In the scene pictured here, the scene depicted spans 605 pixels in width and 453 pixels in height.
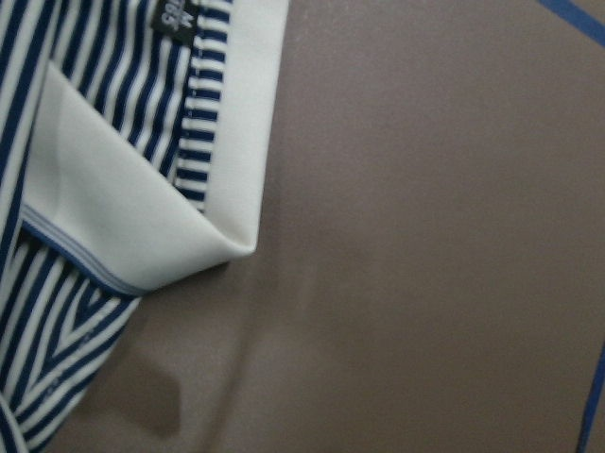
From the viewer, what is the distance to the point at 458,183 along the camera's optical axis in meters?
0.197

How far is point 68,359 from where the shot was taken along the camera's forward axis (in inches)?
5.59

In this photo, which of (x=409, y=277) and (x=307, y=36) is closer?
(x=307, y=36)

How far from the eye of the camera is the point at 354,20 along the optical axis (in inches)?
6.74

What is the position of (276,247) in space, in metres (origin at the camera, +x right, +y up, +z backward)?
(-0.010, -0.009, -0.167)

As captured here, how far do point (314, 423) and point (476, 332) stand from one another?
3.51 inches

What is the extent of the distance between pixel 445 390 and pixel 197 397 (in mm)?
116

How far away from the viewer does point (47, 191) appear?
0.133 m

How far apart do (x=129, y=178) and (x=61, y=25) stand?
0.049 m

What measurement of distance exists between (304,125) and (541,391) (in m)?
0.188

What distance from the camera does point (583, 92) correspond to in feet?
0.727

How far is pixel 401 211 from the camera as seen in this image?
0.187 m

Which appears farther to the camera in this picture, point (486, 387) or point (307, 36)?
point (486, 387)

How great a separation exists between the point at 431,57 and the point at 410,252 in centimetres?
8.4

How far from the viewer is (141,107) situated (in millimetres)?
142

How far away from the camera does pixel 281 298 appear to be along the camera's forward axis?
17.0 centimetres

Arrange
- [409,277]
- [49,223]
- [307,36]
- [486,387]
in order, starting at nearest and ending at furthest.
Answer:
1. [49,223]
2. [307,36]
3. [409,277]
4. [486,387]

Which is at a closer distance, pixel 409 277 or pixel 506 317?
pixel 409 277

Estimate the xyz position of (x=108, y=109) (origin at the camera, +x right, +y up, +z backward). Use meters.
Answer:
(-0.062, 0.037, -0.140)

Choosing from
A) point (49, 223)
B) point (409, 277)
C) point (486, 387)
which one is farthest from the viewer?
point (486, 387)

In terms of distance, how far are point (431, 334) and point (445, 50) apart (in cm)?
12.6

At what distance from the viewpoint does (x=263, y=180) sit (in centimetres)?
15.6

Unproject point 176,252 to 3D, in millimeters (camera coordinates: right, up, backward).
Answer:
(-41, -9, -142)
